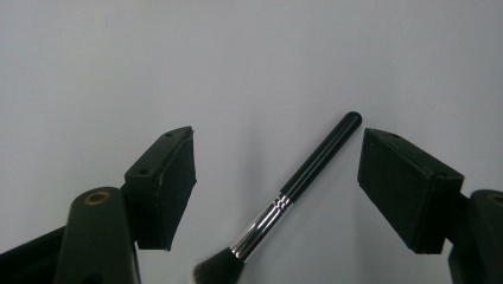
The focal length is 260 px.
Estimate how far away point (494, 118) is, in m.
0.17
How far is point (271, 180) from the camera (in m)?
0.17
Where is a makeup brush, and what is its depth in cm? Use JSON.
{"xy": [217, 271], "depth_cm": 15.0}
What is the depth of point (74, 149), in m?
0.19
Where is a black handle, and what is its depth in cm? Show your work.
Location: (294, 188)
Edges: (287, 196), (358, 114)
Size in pixels = √((358 - 287)² + (196 - 114)²) = 108 px
True size ≈ 7.2 cm
Depth = focal length × true size / size in pixels = 260 × 7.2 / 108 = 17.3 cm
